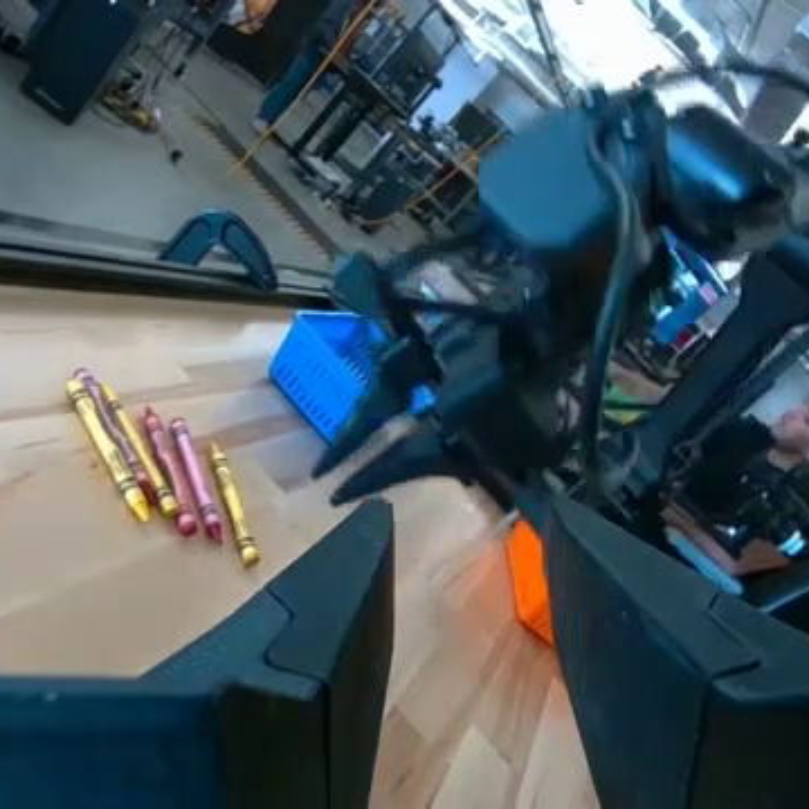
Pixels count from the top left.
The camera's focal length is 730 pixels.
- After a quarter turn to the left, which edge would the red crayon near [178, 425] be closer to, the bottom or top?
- Bottom.
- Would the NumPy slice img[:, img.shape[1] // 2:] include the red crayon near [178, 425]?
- No.
